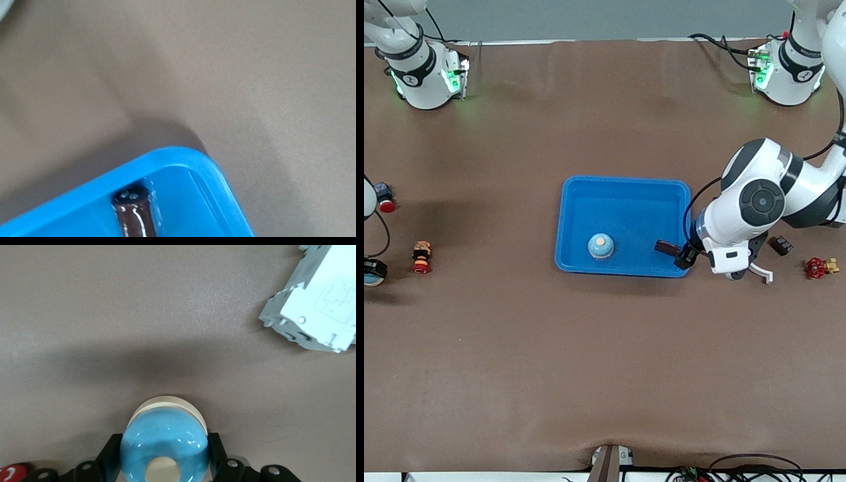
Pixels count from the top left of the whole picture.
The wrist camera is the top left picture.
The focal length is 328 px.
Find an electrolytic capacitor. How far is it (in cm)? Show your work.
Location: (137, 230)
Edge pixels: (123, 233), (153, 223)
Size in pixels = √((153 - 123)² + (233 - 223)²) = 32 px
Physical size ≈ 2.4 cm
Distance = focal length × physical size / size in pixels = 328 × 2.4 / 32 = 24.6 cm
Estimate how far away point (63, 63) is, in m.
0.232
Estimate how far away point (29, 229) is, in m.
0.250
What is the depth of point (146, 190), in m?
0.249
